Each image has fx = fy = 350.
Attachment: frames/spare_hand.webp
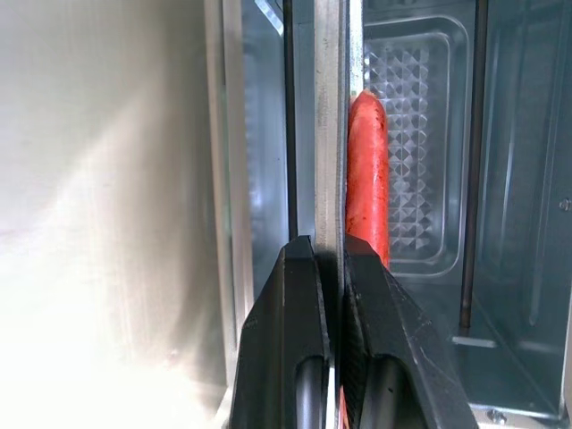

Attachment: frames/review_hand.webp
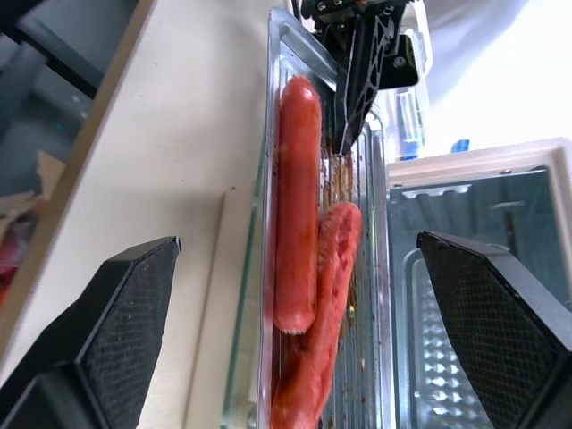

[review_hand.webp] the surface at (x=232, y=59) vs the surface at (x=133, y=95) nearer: The surface at (x=133, y=95)
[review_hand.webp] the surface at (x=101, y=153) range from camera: 17.3 cm
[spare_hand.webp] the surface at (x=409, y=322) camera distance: 6.3 cm
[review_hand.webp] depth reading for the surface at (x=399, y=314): 44.7 cm
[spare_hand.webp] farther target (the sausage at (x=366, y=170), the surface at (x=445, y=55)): The surface at (x=445, y=55)
